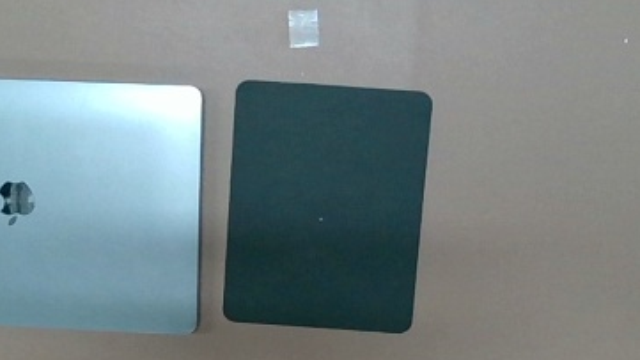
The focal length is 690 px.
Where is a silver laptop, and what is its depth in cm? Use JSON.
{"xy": [11, 203], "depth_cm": 57.0}
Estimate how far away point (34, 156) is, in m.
0.564
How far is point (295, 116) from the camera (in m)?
0.567
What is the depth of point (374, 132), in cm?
56.8
